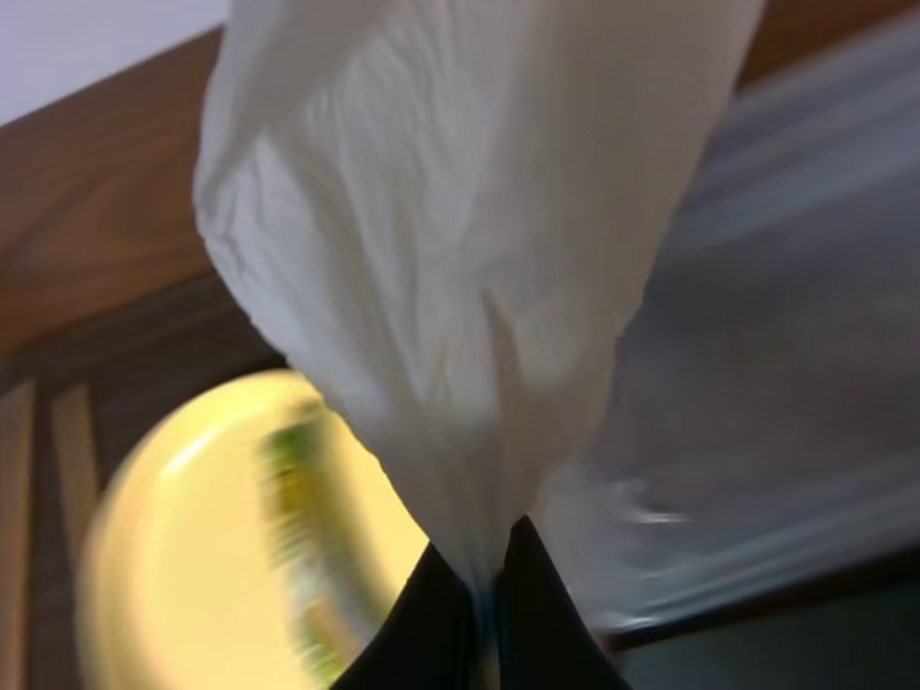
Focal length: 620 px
In which direction and by how much should the end effector translate sideways to align with the yellow plate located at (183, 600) in cm? Answer in JSON. Use signs: + is left.
=> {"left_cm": 14.5}
What is the projected distance from the fingertips to the yellow plate along the approach direction in cm? Answer in JSON.
=> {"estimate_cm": 15.0}
